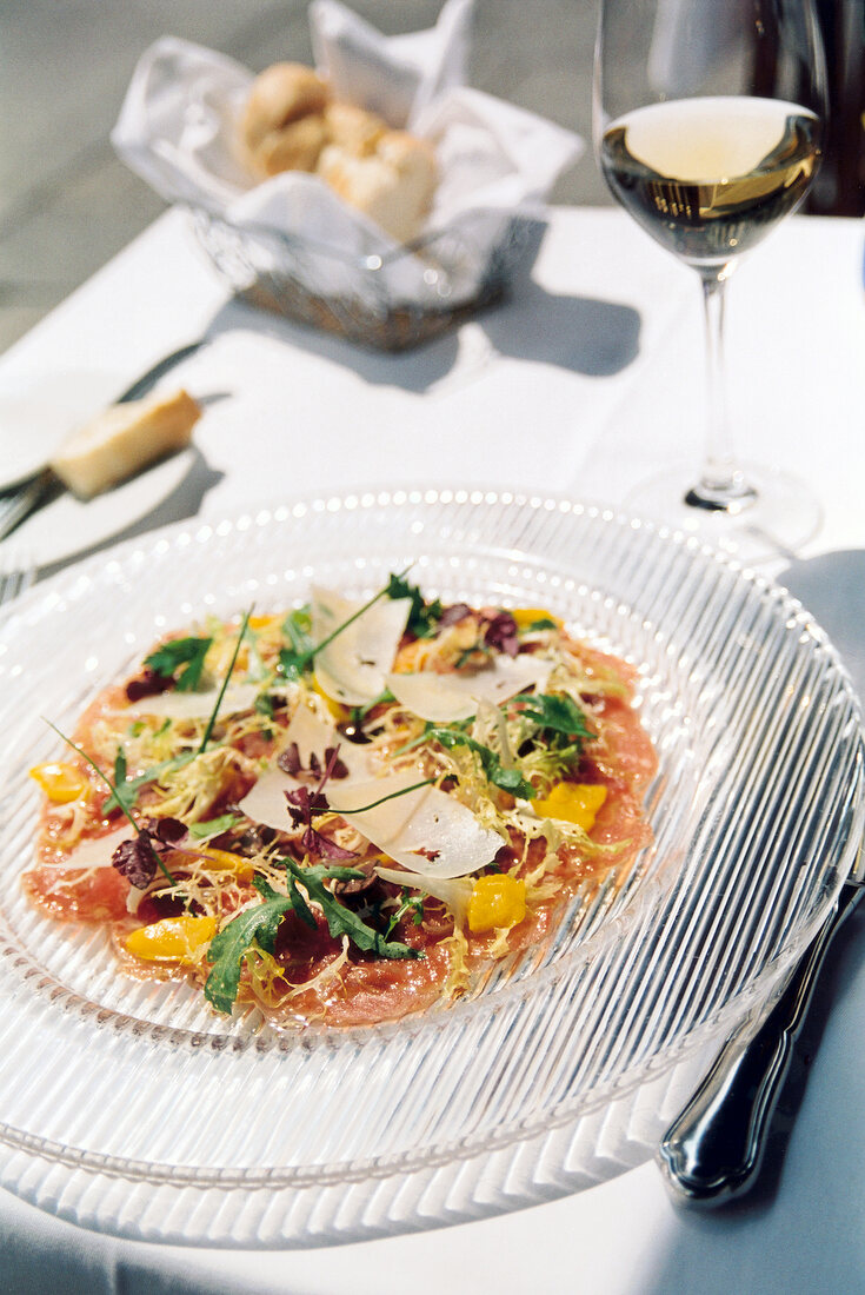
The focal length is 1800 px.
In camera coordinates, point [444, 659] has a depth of 727 millimeters.
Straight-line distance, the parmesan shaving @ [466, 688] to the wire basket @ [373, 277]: 319 millimeters.
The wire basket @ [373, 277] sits 941 millimeters from the camera.
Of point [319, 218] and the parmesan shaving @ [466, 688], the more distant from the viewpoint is point [319, 218].
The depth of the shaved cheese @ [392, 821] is 646 millimeters.
